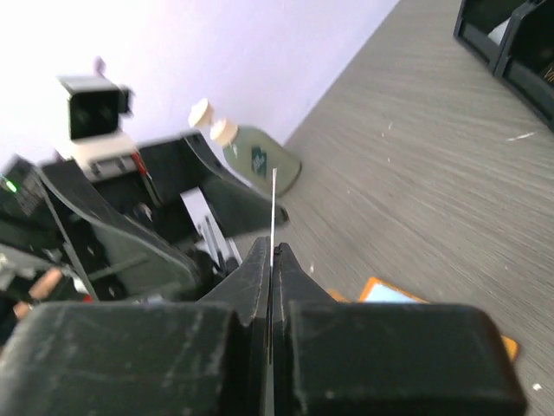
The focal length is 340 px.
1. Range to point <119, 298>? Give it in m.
0.215 metres.
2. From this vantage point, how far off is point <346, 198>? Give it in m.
0.498 metres.
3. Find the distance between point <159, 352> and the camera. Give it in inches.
1.2 inches.
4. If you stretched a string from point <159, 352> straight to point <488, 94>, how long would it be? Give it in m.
0.484 metres.
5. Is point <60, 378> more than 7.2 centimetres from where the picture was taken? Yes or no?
No.
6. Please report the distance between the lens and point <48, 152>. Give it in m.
0.655 metres.
